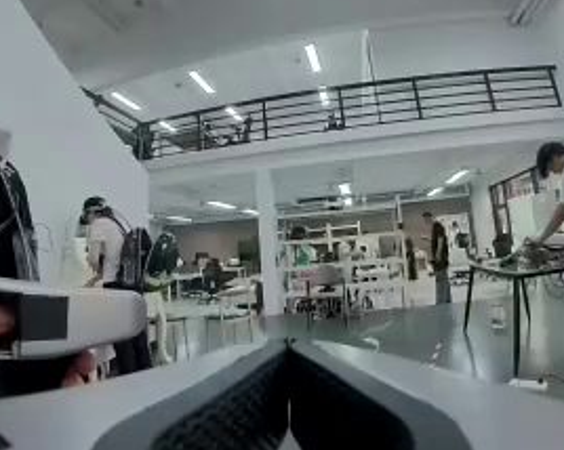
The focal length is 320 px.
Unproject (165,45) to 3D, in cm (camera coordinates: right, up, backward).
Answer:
(-238.2, 357.7, -560.6)

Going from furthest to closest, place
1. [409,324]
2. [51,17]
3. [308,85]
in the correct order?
1. [308,85]
2. [51,17]
3. [409,324]

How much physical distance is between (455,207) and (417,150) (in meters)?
2.67

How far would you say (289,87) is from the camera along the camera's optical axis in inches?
298.89

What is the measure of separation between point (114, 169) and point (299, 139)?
277.3 cm

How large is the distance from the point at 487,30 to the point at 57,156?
6.56m

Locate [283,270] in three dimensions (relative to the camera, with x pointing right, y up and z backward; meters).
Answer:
(0.015, -0.720, -5.051)

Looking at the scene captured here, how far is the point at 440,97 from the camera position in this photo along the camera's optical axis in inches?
179.99

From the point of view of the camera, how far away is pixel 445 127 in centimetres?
427.0

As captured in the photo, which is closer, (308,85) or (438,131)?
(438,131)

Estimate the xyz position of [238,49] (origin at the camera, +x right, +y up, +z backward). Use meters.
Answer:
(-0.828, 3.283, -5.412)

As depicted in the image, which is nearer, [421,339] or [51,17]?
[421,339]

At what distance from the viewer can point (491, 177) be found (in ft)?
19.95

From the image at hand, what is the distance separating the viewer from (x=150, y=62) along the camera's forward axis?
18.831 ft

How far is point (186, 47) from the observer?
5531 mm

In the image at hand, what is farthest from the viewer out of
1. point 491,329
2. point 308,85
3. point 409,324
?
point 308,85

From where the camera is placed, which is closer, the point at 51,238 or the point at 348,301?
the point at 51,238

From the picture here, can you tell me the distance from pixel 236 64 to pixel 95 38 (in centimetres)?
328.0

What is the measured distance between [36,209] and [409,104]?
508.4 centimetres

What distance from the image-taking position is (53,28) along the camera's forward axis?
5.26 m

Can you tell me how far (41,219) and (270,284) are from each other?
340.4cm

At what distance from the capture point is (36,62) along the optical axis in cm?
196.6

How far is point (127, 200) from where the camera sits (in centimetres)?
320.5
